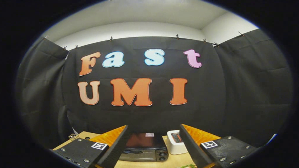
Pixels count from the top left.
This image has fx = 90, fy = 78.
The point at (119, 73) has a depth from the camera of 0.740 meters.
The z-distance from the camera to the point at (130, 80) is 0.730 meters.
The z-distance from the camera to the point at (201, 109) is 0.706 meters.
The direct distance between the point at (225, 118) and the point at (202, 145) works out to 0.983 meters.
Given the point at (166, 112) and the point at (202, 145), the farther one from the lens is the point at (166, 112).
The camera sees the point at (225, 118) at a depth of 0.650 meters.
